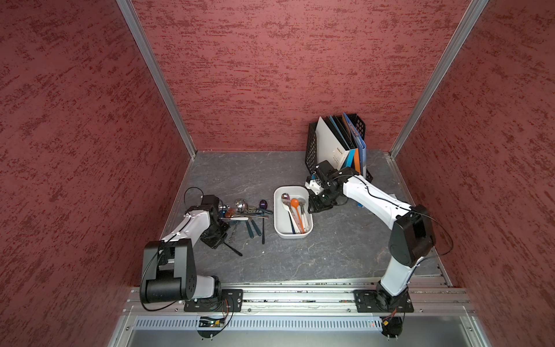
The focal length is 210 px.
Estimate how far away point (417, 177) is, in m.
1.049
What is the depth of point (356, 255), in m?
0.865
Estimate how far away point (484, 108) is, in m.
0.708
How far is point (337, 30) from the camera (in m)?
0.776
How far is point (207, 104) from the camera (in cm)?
103.0
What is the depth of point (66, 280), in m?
0.540
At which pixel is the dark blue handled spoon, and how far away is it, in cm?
(285, 197), 101.4 cm
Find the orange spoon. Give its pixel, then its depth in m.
(294, 202), 0.996 m
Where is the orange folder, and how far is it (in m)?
(357, 156), 0.874 m
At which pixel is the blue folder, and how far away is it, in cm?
(362, 147), 84.5 cm
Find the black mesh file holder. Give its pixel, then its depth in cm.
(359, 121), 101.7 cm
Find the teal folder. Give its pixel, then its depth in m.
(349, 153), 0.827 m
